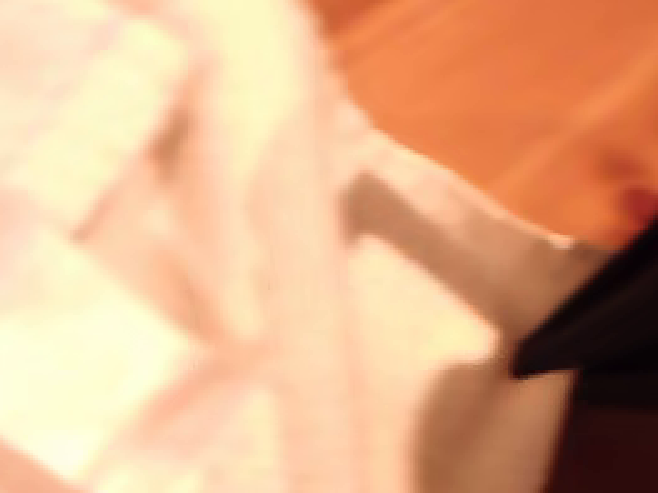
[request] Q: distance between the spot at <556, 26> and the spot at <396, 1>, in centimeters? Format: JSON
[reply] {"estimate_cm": 4.7}
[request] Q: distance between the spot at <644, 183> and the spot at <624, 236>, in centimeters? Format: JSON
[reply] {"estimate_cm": 2.0}
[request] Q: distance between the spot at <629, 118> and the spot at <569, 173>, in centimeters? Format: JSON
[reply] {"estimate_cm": 3.0}
